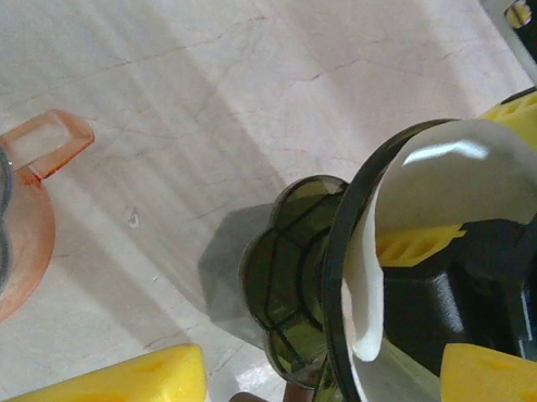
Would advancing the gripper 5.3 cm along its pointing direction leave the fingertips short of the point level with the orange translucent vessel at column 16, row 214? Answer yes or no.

Yes.

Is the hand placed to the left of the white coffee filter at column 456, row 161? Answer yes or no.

Yes.

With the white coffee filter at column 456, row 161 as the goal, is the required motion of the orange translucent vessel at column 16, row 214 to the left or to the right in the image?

Right.

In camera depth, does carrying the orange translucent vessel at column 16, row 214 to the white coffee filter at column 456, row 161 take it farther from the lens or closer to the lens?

Closer.

